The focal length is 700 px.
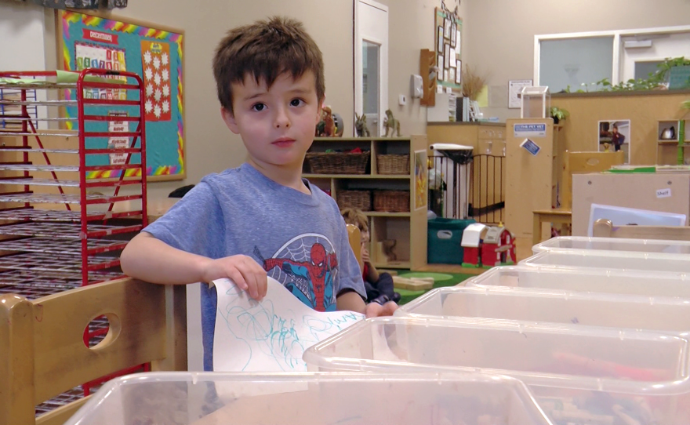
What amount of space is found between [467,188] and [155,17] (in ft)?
15.7

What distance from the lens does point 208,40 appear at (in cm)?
421

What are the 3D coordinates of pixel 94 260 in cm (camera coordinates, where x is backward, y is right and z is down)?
(-190, -68, 13)

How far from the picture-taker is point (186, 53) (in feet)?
13.1

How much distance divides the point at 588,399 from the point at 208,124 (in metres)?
3.86

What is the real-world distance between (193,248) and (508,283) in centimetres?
46

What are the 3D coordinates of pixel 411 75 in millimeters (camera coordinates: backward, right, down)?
(-7699, 726, -1500)

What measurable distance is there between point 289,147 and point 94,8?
2552 mm

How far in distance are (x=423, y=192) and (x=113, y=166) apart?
138 inches

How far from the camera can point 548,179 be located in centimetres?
625

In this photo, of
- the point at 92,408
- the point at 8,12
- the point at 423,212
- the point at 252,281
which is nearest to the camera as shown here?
the point at 92,408

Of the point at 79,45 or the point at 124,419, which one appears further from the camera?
the point at 79,45

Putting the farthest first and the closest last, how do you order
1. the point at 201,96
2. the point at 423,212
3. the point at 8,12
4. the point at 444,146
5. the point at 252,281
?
1. the point at 444,146
2. the point at 423,212
3. the point at 201,96
4. the point at 8,12
5. the point at 252,281

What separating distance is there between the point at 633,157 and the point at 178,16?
4849mm

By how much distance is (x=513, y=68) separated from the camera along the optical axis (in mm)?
9695

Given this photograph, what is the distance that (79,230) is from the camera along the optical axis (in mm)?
1866

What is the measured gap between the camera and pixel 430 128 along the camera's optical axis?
27.1 ft

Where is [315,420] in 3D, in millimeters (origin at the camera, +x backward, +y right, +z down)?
(-508, -21, 150)

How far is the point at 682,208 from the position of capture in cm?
262

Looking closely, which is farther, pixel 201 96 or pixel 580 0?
pixel 580 0

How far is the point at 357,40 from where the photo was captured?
623cm

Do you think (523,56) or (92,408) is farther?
(523,56)

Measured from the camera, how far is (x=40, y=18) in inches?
118
